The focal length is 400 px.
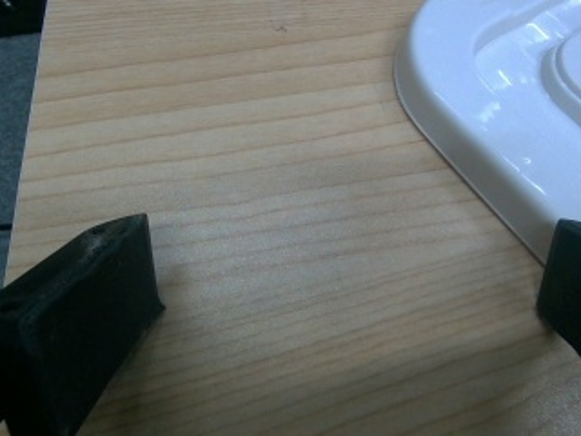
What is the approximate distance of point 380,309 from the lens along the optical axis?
97 millimetres

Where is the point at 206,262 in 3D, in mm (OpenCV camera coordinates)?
(-22, 12, 105)

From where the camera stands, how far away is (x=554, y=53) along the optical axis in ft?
0.390

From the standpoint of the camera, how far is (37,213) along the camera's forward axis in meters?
0.113

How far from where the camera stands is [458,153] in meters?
0.107

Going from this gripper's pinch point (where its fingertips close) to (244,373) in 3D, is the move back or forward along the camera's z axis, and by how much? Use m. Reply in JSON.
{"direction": "back", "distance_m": 0.020}

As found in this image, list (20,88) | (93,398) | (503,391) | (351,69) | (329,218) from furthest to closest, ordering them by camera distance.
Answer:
(20,88), (351,69), (329,218), (503,391), (93,398)

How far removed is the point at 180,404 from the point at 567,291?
0.085 metres

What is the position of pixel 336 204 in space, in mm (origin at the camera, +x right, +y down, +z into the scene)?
(13, -4, 110)

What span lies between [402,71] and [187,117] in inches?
2.66

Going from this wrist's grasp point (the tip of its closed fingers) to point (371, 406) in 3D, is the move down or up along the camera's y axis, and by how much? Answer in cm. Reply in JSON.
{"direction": "down", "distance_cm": 3.5}

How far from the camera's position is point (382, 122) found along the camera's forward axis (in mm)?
121

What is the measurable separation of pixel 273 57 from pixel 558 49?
9.1cm

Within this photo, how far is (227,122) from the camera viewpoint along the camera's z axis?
0.404 feet

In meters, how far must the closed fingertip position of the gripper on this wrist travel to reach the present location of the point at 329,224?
0.009

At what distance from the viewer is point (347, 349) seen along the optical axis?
9.4cm

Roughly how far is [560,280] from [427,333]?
32 millimetres

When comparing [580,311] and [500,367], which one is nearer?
[580,311]

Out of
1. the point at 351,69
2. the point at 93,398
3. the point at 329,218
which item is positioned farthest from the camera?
the point at 351,69

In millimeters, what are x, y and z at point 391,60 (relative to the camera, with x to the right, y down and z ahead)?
(34, -53, 131)

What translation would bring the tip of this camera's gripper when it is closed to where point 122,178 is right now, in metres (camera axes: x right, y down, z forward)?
(-0.064, -0.019, 0.003)

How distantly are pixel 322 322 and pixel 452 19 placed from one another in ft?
0.325

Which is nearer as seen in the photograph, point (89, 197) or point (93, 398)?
point (93, 398)

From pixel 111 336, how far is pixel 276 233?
0.048 meters

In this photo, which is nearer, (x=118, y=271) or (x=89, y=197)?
(x=118, y=271)

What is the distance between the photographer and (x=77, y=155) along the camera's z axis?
12.0cm

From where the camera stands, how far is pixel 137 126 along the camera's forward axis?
124 millimetres
